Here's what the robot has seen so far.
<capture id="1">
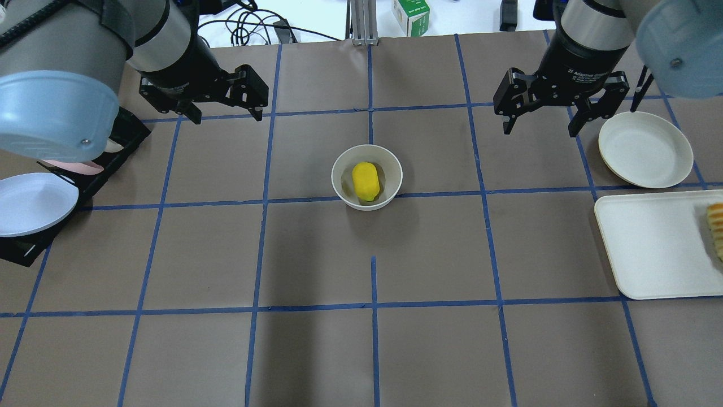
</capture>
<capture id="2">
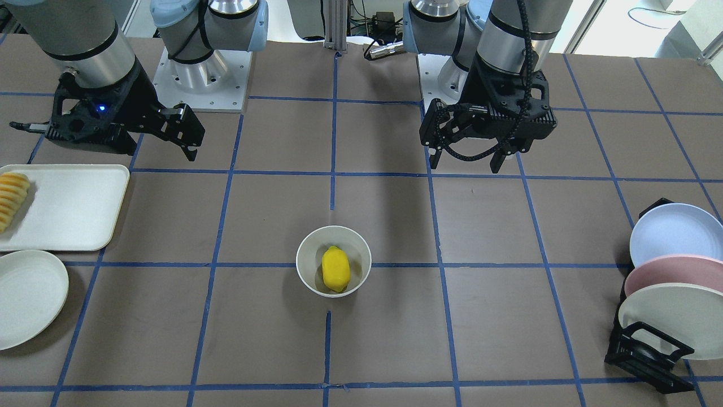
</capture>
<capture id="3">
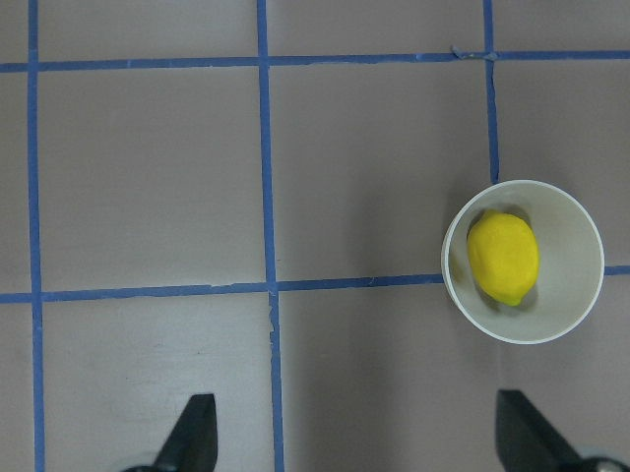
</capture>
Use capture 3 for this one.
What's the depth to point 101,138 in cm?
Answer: 47.6cm from the camera.
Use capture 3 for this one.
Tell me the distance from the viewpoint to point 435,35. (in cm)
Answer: Roughly 49.5cm.
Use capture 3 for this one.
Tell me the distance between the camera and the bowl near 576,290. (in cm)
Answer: The camera is 44.0cm from the bowl near 576,290.
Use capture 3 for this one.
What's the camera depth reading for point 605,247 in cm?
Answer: Somewhere near 49.6cm.
